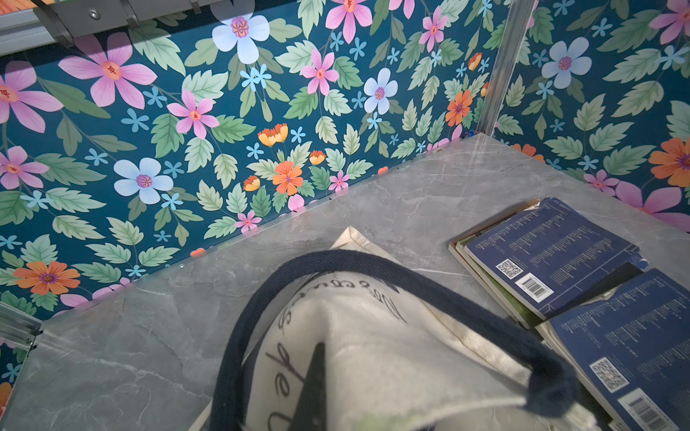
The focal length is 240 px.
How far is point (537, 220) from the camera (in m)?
0.410
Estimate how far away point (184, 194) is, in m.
0.485
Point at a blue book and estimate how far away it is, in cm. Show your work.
Pixel: (557, 259)
Edge pixels: (529, 208), (581, 301)
Apparent size = √((581 - 529)² + (301 - 208)²) = 107 px
Physical size ≈ 15.9 cm
Depth = focal length · physical size / apparent size = 240 · 15.9 / 107 = 35.7 cm
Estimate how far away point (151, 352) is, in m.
0.410
